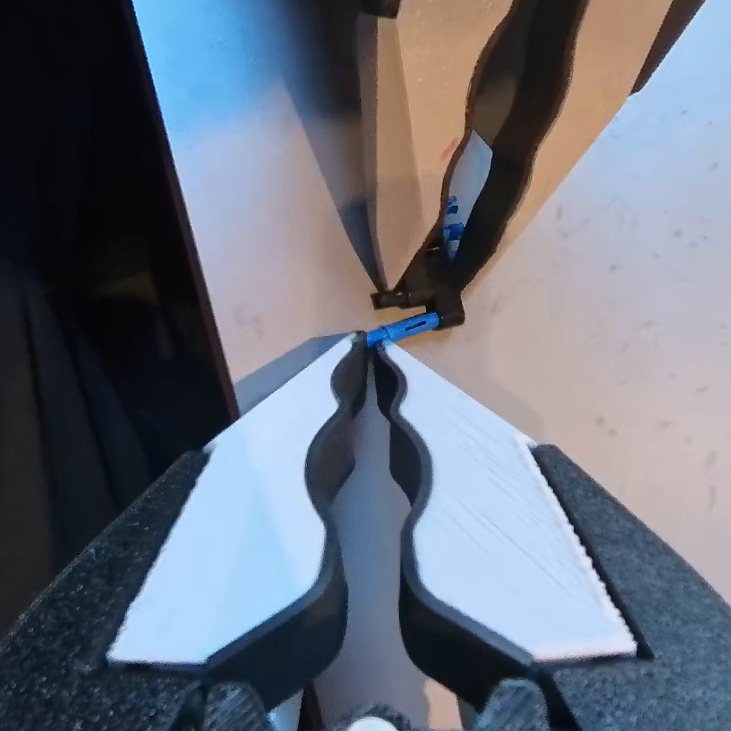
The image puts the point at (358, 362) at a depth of thirteen centimetres.
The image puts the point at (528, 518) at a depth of eight centimetres.
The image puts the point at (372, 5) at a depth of eleven centimetres.
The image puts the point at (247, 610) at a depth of seven centimetres.
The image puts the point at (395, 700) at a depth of fourteen centimetres.
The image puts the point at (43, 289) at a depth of twenty-four centimetres.
